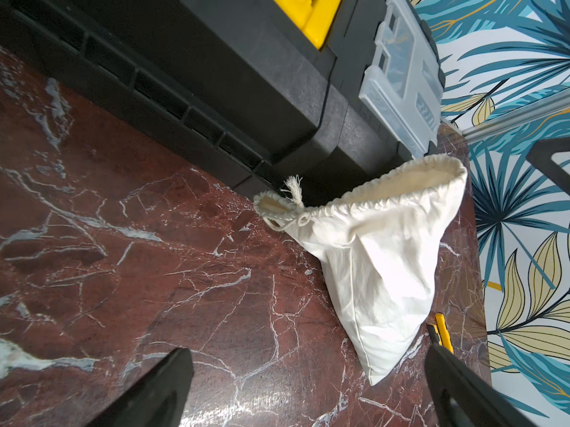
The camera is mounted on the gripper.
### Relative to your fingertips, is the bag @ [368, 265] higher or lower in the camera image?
higher

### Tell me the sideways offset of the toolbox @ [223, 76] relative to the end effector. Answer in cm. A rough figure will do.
left: 5

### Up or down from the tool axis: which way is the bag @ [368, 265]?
down

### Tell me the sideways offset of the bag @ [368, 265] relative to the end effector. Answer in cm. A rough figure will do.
right: 6

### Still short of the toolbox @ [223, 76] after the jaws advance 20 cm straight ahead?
nope

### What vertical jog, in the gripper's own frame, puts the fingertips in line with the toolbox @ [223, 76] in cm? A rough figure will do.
up: 9

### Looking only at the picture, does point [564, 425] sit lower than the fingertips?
yep

